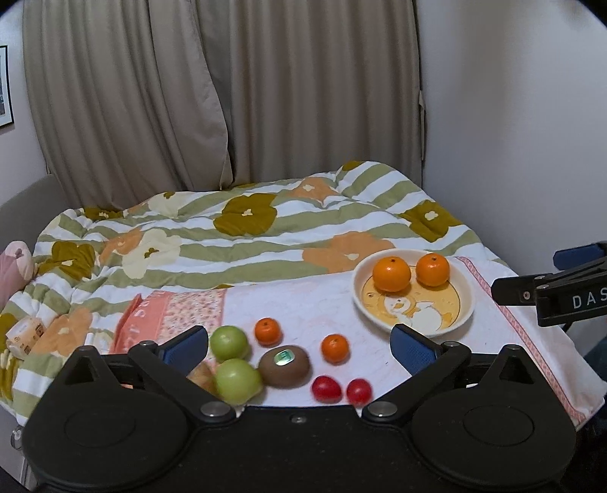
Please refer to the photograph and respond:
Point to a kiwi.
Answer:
(285, 365)

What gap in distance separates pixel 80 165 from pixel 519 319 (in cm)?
192.5

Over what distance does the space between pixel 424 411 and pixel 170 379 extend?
0.071 metres

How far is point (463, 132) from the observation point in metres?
1.006

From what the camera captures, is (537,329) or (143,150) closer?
(537,329)

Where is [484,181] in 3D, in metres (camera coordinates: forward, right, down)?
(0.960, 0.778, -0.344)

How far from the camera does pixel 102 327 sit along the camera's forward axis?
0.679 metres

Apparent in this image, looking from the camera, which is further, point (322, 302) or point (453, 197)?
point (453, 197)

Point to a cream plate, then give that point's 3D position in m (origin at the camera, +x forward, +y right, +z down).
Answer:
[467, 309], at (0.358, 0.247, 0.068)

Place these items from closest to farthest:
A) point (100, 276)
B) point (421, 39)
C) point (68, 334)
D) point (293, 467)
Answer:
point (293, 467) → point (68, 334) → point (100, 276) → point (421, 39)

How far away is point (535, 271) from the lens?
755 millimetres

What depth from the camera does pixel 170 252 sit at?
3.041 ft

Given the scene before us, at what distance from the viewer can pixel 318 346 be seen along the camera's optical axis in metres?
0.378

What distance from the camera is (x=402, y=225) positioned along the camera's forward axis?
2.997ft

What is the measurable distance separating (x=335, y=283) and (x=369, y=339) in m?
0.132

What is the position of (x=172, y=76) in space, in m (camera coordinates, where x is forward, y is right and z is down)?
(0.991, -0.574, -0.854)

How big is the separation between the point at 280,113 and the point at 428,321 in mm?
1237

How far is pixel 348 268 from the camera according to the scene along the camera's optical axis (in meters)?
0.790

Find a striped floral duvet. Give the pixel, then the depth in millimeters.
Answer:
(247,228), 1025 millimeters

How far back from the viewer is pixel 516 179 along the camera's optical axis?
2.539ft
